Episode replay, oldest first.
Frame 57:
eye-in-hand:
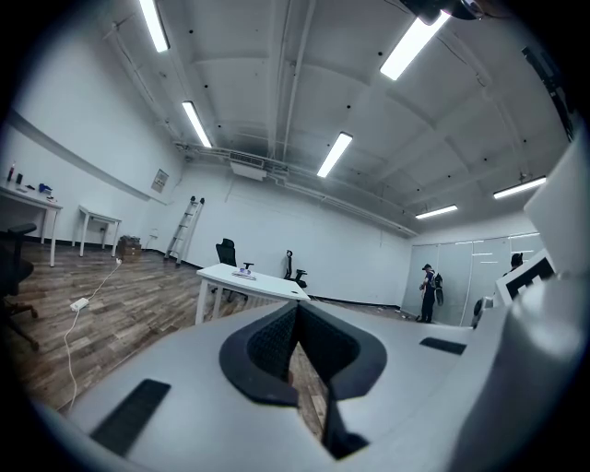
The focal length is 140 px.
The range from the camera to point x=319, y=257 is 13 feet.
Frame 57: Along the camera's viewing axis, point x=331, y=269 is 13 feet out.
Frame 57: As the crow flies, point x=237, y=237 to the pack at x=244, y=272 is 9 feet.
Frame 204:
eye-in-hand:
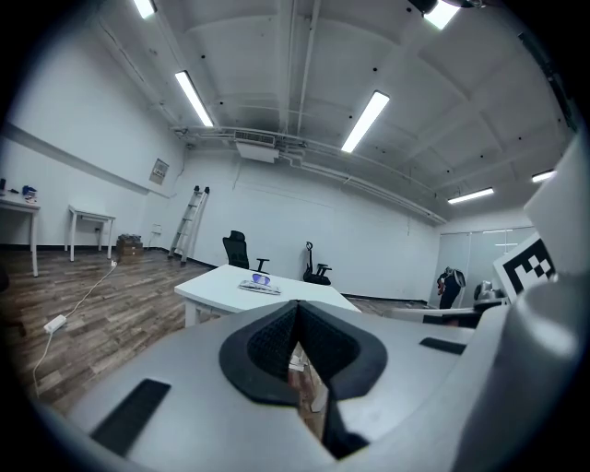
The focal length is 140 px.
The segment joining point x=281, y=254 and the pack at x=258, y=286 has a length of 8 feet.
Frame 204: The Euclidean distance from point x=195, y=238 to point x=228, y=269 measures 9 feet.
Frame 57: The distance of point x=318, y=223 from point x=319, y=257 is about 3 feet.
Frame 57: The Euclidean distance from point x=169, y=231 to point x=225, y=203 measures 6 feet.
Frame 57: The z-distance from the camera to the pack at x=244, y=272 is 4 feet.
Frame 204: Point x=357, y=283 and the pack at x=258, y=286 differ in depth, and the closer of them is the pack at x=258, y=286.
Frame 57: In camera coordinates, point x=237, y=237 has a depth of 12 feet.
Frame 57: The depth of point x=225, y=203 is 12 feet.
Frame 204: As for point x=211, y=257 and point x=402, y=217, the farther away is point x=402, y=217.
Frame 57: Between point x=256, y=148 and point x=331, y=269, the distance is 13 feet.
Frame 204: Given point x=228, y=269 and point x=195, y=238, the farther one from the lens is point x=195, y=238.
